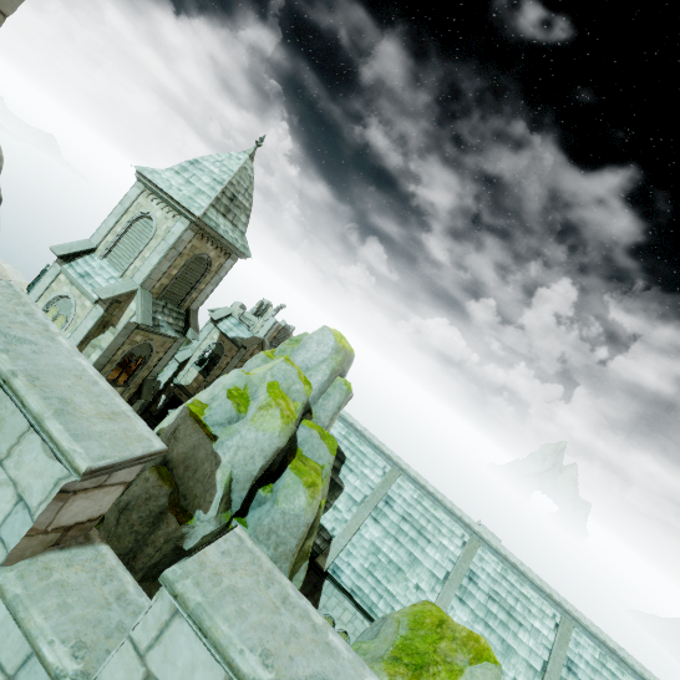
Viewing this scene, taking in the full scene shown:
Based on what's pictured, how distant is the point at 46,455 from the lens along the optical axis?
9.01 ft

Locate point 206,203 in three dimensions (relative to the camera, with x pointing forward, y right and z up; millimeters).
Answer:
(22131, -7348, 7593)

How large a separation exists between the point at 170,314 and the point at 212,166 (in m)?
9.11

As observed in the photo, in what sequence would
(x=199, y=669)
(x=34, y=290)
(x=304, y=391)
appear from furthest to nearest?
(x=34, y=290) > (x=304, y=391) > (x=199, y=669)

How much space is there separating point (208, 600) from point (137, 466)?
1.25 m

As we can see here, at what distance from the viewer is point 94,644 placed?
263cm

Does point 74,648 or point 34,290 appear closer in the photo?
point 74,648

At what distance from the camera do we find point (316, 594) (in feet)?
70.3

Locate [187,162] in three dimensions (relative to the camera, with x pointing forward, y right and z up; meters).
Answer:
(23.72, -8.99, 10.58)

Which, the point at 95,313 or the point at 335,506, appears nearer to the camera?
the point at 95,313

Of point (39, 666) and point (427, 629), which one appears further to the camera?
point (427, 629)

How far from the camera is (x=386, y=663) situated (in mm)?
11095

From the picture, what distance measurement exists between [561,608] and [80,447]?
27.7m

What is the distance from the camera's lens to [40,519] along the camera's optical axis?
2693 millimetres

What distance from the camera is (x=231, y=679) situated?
2186 millimetres

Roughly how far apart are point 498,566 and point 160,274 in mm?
25332

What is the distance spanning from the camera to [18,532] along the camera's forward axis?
107 inches

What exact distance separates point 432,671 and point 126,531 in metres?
9.61

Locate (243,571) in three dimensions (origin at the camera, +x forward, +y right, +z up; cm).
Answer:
(265, -61, -147)

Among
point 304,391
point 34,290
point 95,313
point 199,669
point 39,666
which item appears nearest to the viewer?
point 199,669

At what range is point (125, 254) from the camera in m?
22.6

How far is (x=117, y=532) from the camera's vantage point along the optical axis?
12532 mm

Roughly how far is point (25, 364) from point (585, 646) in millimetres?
28797
